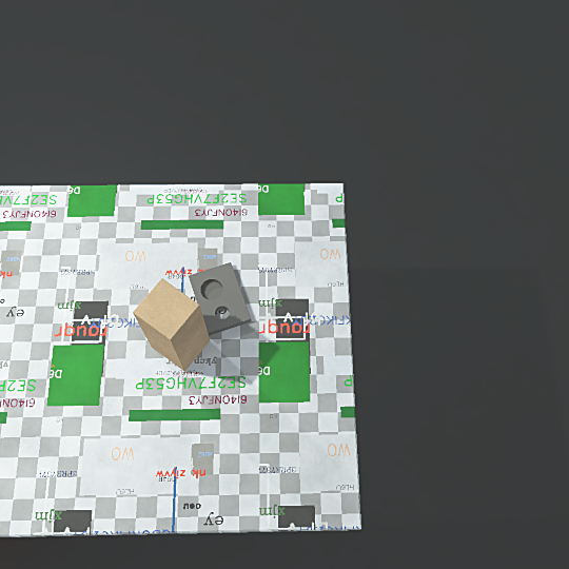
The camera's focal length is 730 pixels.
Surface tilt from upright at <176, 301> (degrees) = 90
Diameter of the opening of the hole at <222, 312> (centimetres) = 2.1
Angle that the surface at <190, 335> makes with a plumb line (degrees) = 0
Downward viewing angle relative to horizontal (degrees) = 68
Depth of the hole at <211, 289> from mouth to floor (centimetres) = 1.1
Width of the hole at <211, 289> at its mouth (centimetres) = 3.4
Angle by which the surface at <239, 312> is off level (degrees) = 0
